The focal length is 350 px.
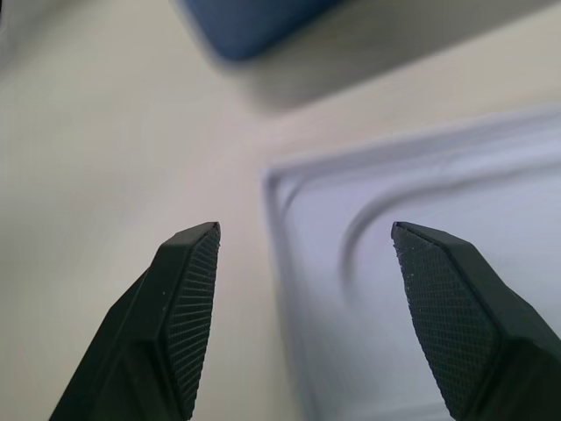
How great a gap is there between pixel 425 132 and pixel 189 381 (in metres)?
0.128

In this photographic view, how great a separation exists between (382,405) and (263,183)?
0.302ft

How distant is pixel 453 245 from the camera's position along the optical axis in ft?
0.248

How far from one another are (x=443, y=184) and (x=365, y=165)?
0.031 m

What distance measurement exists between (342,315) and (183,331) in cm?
7.2

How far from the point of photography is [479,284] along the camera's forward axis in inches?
2.57

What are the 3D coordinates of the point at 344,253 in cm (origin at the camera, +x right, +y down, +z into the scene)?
(2.6, 1.6, 13.3)

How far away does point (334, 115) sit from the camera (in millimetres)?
155

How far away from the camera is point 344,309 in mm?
125

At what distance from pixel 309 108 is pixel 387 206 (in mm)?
58

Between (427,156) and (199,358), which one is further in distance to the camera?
(427,156)

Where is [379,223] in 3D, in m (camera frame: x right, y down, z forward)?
(0.041, 0.005, 0.135)

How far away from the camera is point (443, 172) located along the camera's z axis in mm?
137

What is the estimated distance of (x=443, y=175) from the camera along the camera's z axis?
13.6 centimetres

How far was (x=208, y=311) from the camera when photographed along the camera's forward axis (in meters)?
0.085

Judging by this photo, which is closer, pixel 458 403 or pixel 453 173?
pixel 458 403

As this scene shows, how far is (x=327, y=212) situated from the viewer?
0.459ft

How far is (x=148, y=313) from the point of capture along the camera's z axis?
6.2 cm

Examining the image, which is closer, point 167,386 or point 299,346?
point 167,386

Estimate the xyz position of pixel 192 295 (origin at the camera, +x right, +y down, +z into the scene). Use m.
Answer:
(-0.018, 0.018, 0.073)

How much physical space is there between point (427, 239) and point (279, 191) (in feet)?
0.242
